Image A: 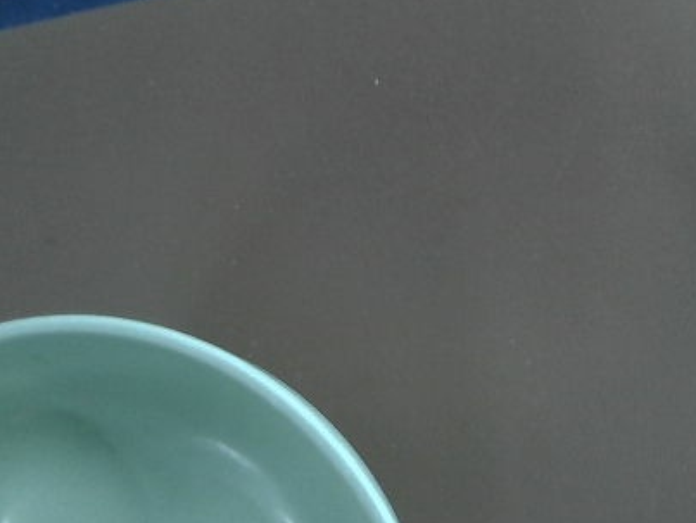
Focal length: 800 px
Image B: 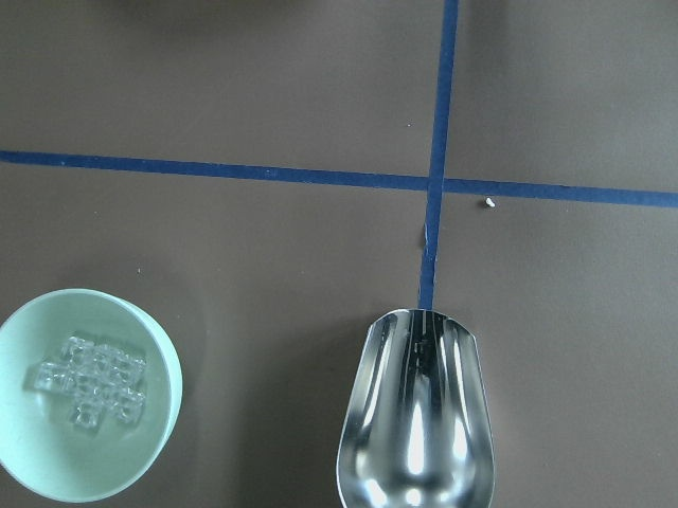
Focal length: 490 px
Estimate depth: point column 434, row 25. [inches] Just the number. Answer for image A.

8.2

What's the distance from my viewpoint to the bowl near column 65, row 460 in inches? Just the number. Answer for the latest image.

13.5

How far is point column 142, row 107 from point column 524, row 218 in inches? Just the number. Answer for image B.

11.7

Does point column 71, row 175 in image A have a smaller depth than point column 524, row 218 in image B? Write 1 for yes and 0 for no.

1

